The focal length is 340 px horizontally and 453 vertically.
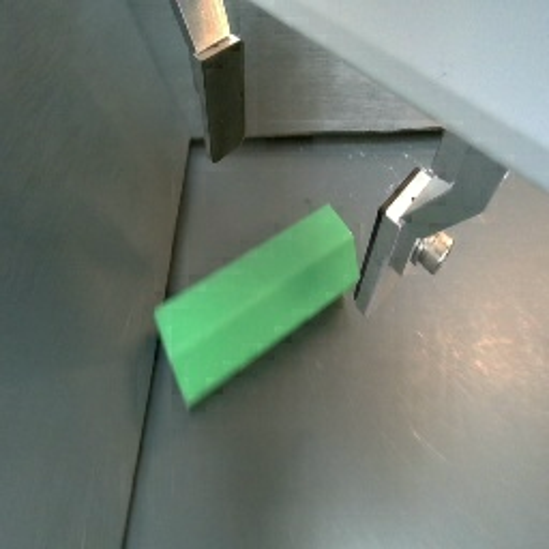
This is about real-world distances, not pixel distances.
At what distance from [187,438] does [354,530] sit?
8.1 centimetres

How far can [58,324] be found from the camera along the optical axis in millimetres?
141

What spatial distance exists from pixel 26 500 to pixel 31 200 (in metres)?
0.092

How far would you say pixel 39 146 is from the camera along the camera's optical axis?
15.9 cm

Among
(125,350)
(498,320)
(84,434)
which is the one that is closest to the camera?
(84,434)

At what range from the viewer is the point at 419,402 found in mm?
168

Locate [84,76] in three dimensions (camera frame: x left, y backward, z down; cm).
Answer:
(10.7, -19.4, -8.8)

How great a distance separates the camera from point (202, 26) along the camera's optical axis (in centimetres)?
14.6

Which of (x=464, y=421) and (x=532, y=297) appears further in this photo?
(x=532, y=297)

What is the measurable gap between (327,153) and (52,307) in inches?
7.88

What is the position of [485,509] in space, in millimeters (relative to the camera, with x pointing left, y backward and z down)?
(-95, -145, 76)

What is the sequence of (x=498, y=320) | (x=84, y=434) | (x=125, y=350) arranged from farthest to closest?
(x=498, y=320) > (x=125, y=350) > (x=84, y=434)

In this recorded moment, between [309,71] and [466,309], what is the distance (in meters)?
0.168

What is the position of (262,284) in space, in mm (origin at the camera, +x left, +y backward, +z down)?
(2, -159, 3)

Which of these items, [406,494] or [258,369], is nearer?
[406,494]

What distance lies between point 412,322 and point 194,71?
151 mm

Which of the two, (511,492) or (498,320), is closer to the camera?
(511,492)

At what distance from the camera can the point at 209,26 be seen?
14.8cm

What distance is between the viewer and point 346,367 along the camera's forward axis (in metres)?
0.177

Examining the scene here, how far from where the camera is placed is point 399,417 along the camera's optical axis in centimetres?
16.4

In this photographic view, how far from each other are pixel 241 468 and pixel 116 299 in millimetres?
87

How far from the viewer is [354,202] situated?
0.236 meters

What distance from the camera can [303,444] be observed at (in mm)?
159
